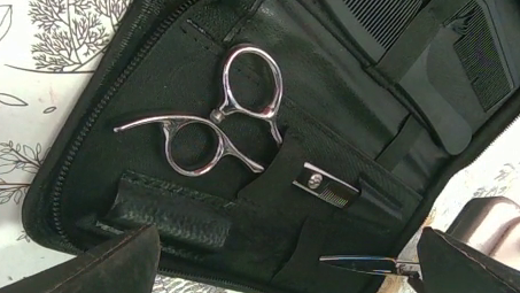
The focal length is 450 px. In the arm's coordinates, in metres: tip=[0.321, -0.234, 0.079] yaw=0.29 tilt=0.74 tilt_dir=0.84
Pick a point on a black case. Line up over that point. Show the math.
Black case: pixel (397, 13)
Where the gripper would land: (213, 178)
Gap right in the picture ≈ 0.088 m
Gap up in the picture ≈ 0.057 m
Picture right, in the arm's axes = (cos(yaw), sin(yaw)) = (cos(0.29), sin(0.29)) = (0.958, 0.286)
Picture up, in the arm's axes = (-sin(yaw), cos(yaw)) = (-0.286, 0.958)
Move = gap right * picture right + gap up * picture up = 0.088 * (0.958, 0.286) + 0.057 * (-0.286, 0.958) = (0.068, 0.080) m
New position = tip + move = (0.321, -0.234) + (0.068, 0.080) = (0.389, -0.154) m
Length of the move = sqrt(0.068^2 + 0.080^2) = 0.105 m
Lined up already (within 0.02 m)? 0.105 >= 0.02, so no
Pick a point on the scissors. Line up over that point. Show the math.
Scissors: pixel (172, 122)
Where the gripper would land: (213, 178)
Gap right in the picture ≈ -0.017 m
Gap up in the picture ≈ 0.030 m
Picture right, in the arm's axes = (cos(yaw), sin(yaw)) = (cos(0.29), sin(0.29)) = (0.958, 0.286)
Picture up, in the arm's axes = (-sin(yaw), cos(yaw)) = (-0.286, 0.958)
Move = gap right * picture right + gap up * picture up = -0.017 * (0.958, 0.286) + 0.030 * (-0.286, 0.958) = (-0.025, 0.024) m
New position = tip + move = (0.321, -0.234) + (-0.025, 0.024) = (0.296, -0.210) m
Length of the move = sqrt((-0.025)^2 + 0.024^2) = 0.035 m
Lined up already (within 0.02 m)? 0.035 >= 0.02, so no
